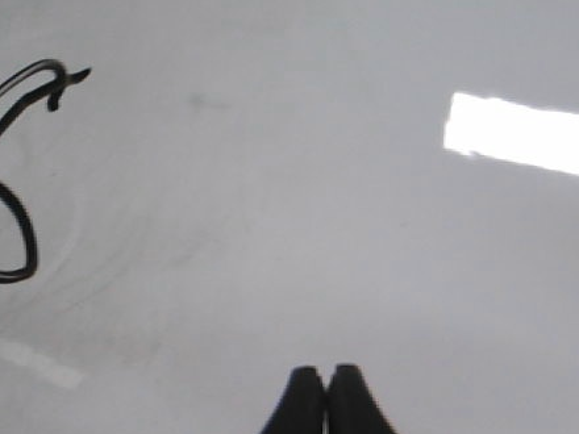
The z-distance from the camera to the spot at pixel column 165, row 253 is 0.205 meters.
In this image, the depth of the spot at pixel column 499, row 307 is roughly 0.173 meters.
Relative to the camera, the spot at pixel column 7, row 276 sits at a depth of 0.217 meters.
